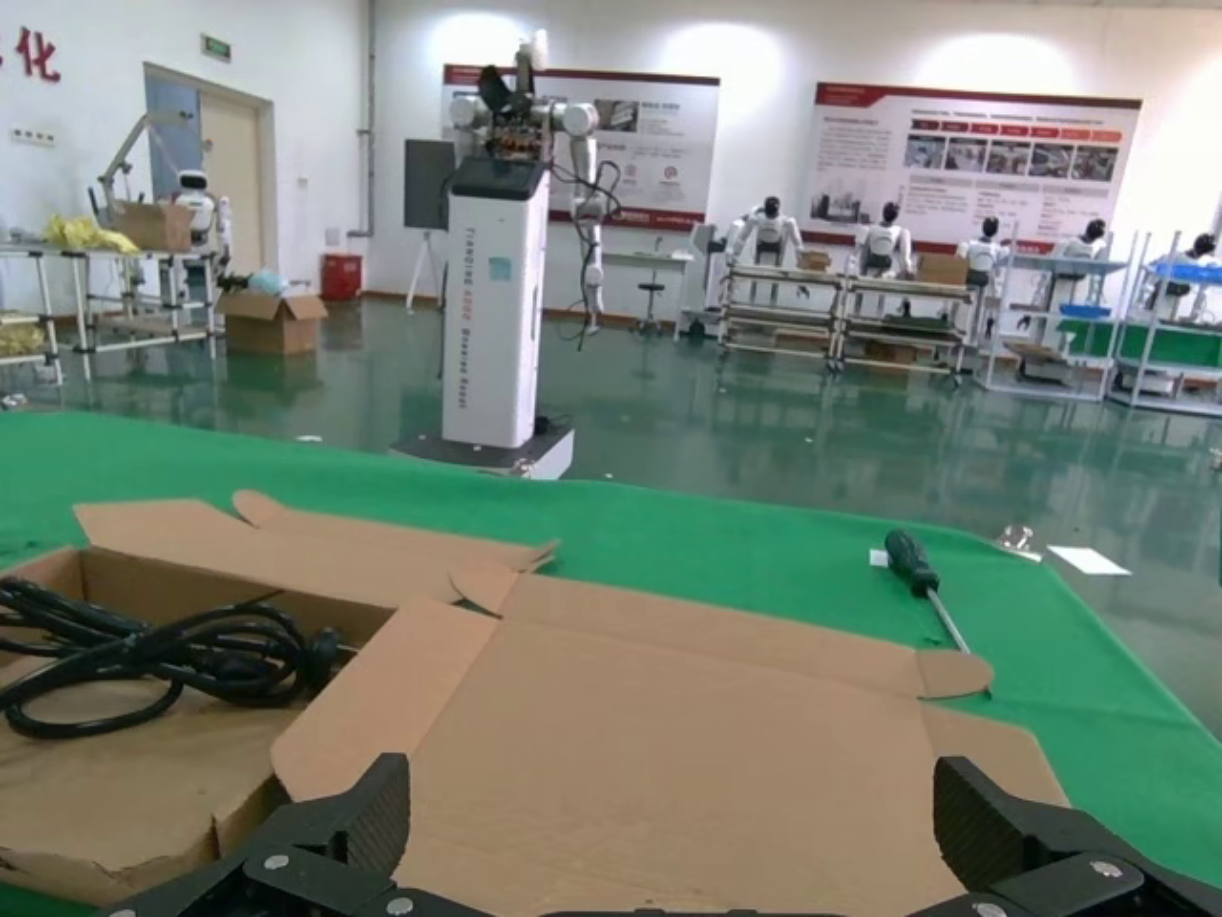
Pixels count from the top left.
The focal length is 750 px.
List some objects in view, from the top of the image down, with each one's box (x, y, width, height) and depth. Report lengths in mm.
- white mobile robot: [399, 32, 220, 446]; 2570 mm
- green exit sign: [200, 34, 31, 29]; 5476 mm
- wall poster: [441, 65, 279, 166]; 6512 mm
- wall poster: [800, 82, 342, 170]; 6125 mm
- humanoid robot: [172, 170, 61, 128]; 4956 mm
- humanoid robot: [727, 195, 75, 111]; 6280 mm
- humanoid robot: [850, 203, 63, 74]; 6227 mm
- humanoid robot: [957, 216, 47, 124]; 6042 mm
- humanoid robot: [1020, 218, 89, 132]; 6049 mm
- humanoid robot: [1142, 233, 78, 90]; 5279 mm
- metal cart: [1107, 233, 115, 183]; 5233 mm
- metal cart: [0, 245, 63, 141]; 3981 mm
- metal cart: [978, 252, 154, 151]; 6187 mm
- red box: [321, 254, 42, 48]; 6814 mm
- metal cart: [718, 266, 126, 105]; 6534 mm
- open cardboard box: [44, 493, 1020, 422]; 335 mm
- open cardboard box: [0, 501, 550, 403]; 331 mm
- screwdriver: [884, 529, 88, 126]; 651 mm
- black coiled cable: [0, 577, 342, 162]; 420 mm

